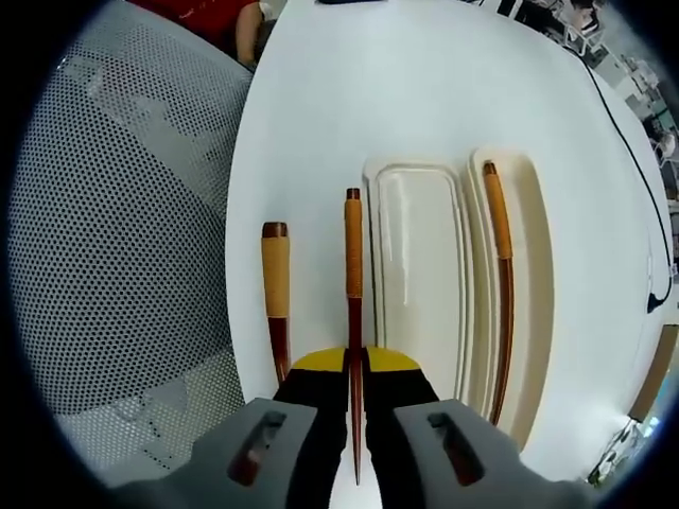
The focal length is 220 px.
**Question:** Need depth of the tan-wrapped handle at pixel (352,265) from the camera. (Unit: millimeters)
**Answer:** 124 millimeters

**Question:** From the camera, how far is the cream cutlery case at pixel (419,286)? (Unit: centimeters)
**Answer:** 12.5 centimeters

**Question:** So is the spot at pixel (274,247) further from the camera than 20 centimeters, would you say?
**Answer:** nope

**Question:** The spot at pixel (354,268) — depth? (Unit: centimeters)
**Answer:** 12.4 centimeters

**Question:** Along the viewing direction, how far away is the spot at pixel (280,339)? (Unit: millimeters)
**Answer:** 120 millimeters

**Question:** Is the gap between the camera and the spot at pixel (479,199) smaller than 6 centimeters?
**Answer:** nope

